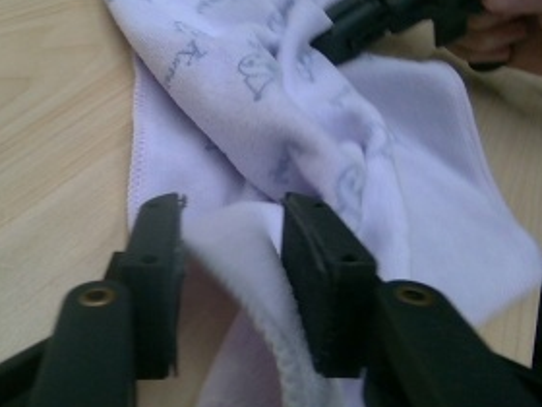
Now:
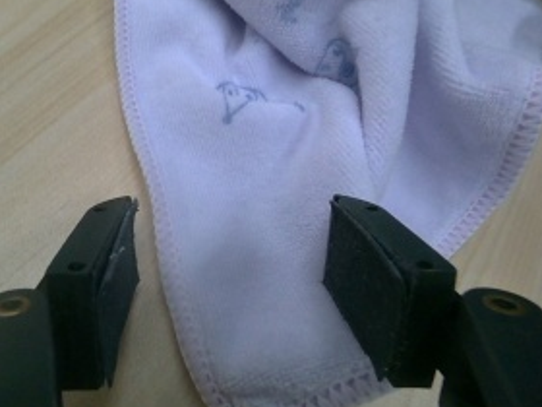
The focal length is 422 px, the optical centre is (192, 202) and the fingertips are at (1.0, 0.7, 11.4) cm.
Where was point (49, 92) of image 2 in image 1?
[71, 152]
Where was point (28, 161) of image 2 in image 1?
[50, 206]
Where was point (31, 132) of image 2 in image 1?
[55, 183]
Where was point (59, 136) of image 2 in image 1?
[76, 188]
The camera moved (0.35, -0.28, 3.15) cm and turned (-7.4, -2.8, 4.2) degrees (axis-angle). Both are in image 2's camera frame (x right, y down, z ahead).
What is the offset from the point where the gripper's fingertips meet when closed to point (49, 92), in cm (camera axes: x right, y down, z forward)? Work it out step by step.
Match in image 1: (71, 152)
Lens distortion: small
With the camera's turn undone = (71, 152) rotated by (7.4, 2.8, -4.2) degrees = (85, 105)
Parallax in x = 85 − 49 = 36 px
Pixels from centre = 85 − 192 = -107 px
Depth = (focal length × move right − pixels from centre × move ahead) / parallax = (422 × 0.35 − (-107) × 3.15) / 36 = (147.7 − (-337.05)) / 36 = 484.75 / 36 = 13.5 cm
Right of the camera = (x − centre x) × depth / focal length = (49 − 192) × 13.5 / 422 = -4.6 cm
Down from the camera = (y − centre y) × depth / focal length = (92 − 202) × 13.5 / 422 = -3.5 cm
Offset = (right, down, depth) − fingertips = (-4.6, -3.5, 13.5) − (1.0, 0.7, 11.4) = (-5.6, -4.2, 2.1) cm
Between the fingers? no
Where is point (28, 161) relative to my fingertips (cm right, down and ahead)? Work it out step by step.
Match in image 1: (50, 206)
Lens distortion: small
With the camera's turn undone = (50, 206) rotated by (7.4, 2.8, -4.2) degrees = (71, 161)
Parallax in x = 71 − 28 = 43 px
Pixels from centre = 71 − 192 = -121 px
Depth = (focal length × move right − pixels from centre × move ahead) / parallax = (422 × 0.35 − (-121) × 3.15) / 43 = (147.7 − (-381.15)) / 43 = 528.85 / 43 = 12.3 cm
Right of the camera = (x − centre x) × depth / focal length = (28 − 192) × 12.3 / 422 = -4.8 cm
Down from the camera = (y − centre y) × depth / focal length = (161 − 202) × 12.3 / 422 = -1.2 cm
Offset = (right, down, depth) − fingertips = (-4.8, -1.2, 12.3) − (1.0, 0.7, 11.4) = (-5.8, -1.9, 0.9) cm
Between the fingers? no
